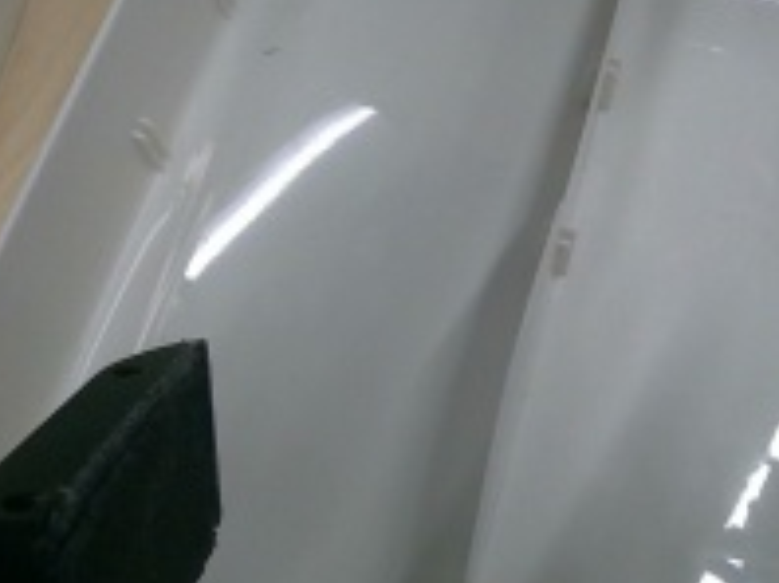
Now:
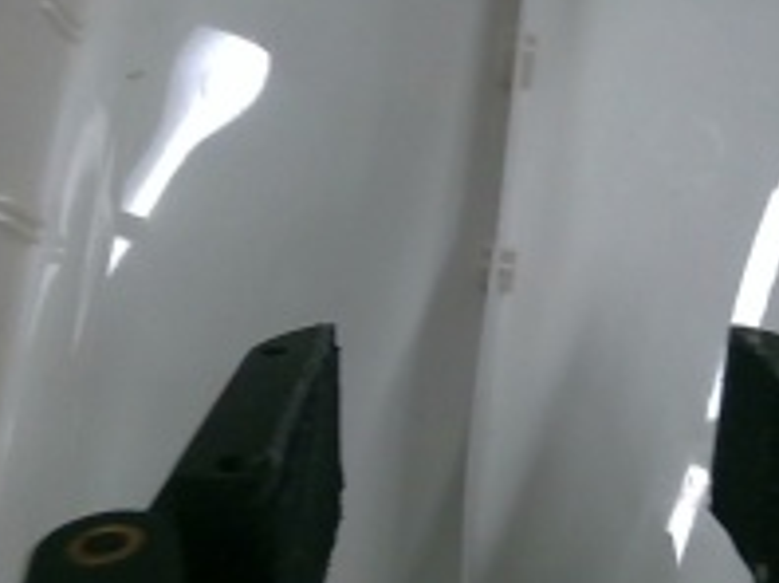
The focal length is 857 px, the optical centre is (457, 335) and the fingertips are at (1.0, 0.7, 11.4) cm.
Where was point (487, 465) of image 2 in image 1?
[512, 461]
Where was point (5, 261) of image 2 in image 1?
[132, 184]
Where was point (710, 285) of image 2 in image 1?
[745, 309]
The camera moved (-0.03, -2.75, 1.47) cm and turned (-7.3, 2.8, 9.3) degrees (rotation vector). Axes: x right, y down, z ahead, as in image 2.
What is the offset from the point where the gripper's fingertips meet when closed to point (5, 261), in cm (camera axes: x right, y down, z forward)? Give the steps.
In image 1: (132, 184)
Lens distortion: small
With the camera's turn undone = (132, 184) rotated by (7.3, -2.8, -9.3) degrees = (43, 126)
Shift in y = 126 - 261 = -135 px
Pixels from centre = 126 - 335 = -209 px
Depth = (focal length · move down - pixels from centre · move ahead) / shift = (857 · (-2.75) - (-209) · 1.47) / (-135) = (-2356.75 - (-307.23)) / (-135) = -2049.52 / (-135) = 15.2 cm
Right of the camera = (x - centre x) · depth / focal length = (5 - 457) · 15.2 / 857 = -8.0 cm
Down from the camera = (y - centre y) · depth / focal length = (261 - 335) · 15.2 / 857 = -1.3 cm
From the fingertips = (right, down, depth) - fingertips = (-8.0, -1.3, 15.2) - (1.0, 0.7, 11.4) = (-9.0, -2.0, 3.8) cm
Would the fingertips close on that exact spot? no
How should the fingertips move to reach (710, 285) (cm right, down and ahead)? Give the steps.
In image 1: (745, 309)
Lens distortion: small
With the camera's turn undone = (745, 309) rotated by (7.3, -2.8, -9.3) degrees = (686, 157)
Shift in y = 157 - 285 = -128 px
Pixels from centre = 157 - 335 = -178 px
Depth = (focal length · move down - pixels from centre · move ahead) / shift = (857 · (-2.75) - (-178) · 1.47) / (-128) = (-2356.75 - (-261.66)) / (-128) = -2095.09 / (-128) = 16.4 cm
Right of the camera = (x - centre x) · depth / focal length = (710 - 457) · 16.4 / 857 = 4.8 cm
Down from the camera = (y - centre y) · depth / focal length = (285 - 335) · 16.4 / 857 = -1.0 cm
From the fingertips = (right, down, depth) - fingertips = (4.8, -1.0, 16.4) - (1.0, 0.7, 11.4) = (3.8, -1.7, 5.0) cm
Would the fingertips close on that exact spot? no
